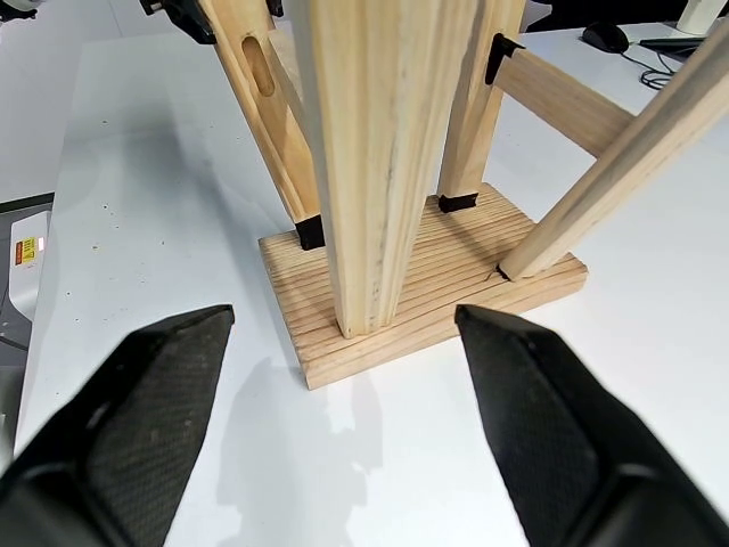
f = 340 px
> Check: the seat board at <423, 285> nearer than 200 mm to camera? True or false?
False.
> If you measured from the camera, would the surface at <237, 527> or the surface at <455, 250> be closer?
surface at <237, 527>
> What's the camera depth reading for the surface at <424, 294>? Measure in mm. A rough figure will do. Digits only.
240
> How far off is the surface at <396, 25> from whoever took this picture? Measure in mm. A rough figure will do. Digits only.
77
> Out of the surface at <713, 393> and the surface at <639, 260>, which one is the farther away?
surface at <639, 260>
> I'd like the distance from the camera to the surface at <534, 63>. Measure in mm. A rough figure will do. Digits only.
184
